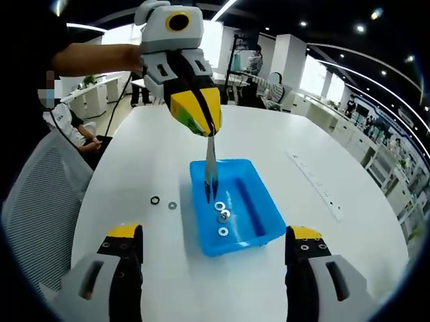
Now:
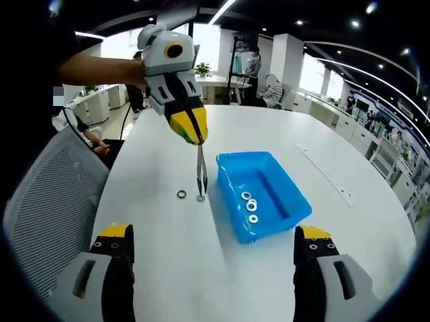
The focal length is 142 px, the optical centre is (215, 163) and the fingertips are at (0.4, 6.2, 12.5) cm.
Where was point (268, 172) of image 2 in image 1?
[247, 181]
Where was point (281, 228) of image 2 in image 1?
[254, 244]
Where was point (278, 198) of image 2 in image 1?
[255, 210]
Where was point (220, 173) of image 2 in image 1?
[193, 181]
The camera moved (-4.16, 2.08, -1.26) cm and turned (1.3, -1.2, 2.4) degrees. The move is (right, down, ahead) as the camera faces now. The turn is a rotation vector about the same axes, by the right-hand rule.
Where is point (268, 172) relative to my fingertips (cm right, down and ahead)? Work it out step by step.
In image 1: (247, 181)
Lens distortion: too large to triangulate
Depth by eye: about 29.4 cm
Right of the camera: about 11.4 cm
Down from the camera: about 1.8 cm
Offset = (right, down, depth) - fingertips = (11.4, 1.8, 29.4) - (0.4, 6.2, 12.5) = (11.0, -4.4, 16.9) cm
Between the fingers? no
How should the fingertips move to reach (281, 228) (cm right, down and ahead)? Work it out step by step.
In image 1: (254, 244)
Lens distortion: too large to triangulate
Depth by eye: about 16.1 cm
Right of the camera: about 8.8 cm
Down from the camera: about 8.7 cm
Offset = (right, down, depth) - fingertips = (8.8, 8.7, 16.1) - (0.4, 6.2, 12.5) = (8.4, 2.5, 3.6) cm
Between the fingers? no
